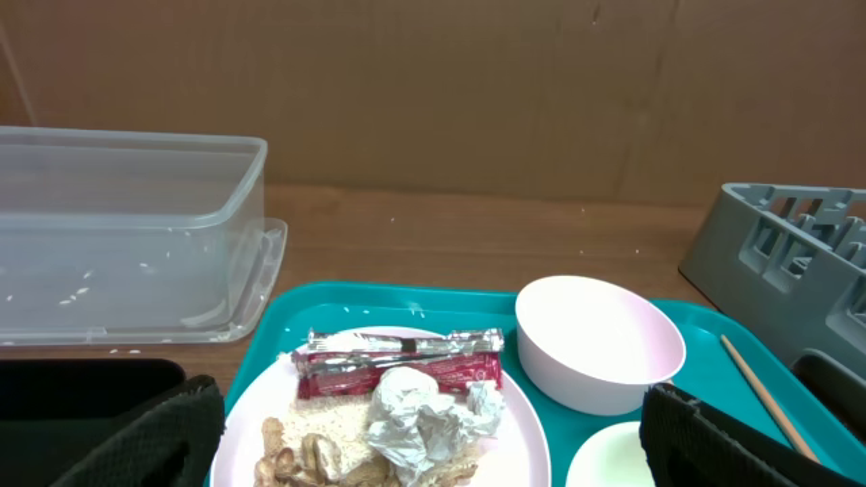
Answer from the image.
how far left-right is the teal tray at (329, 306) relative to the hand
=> Maybe 9.0 centimetres to the left.
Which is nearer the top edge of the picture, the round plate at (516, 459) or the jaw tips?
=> The jaw tips are closer to the top edge than the round plate at (516, 459).
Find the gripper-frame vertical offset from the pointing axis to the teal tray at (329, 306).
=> It's 14.1 centimetres down.
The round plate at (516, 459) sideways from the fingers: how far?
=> It's 4.9 centimetres to the right.
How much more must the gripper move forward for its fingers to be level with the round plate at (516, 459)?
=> Around 10.6 centimetres forward.
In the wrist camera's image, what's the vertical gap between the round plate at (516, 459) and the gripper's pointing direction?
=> Jog 15.6 centimetres down.
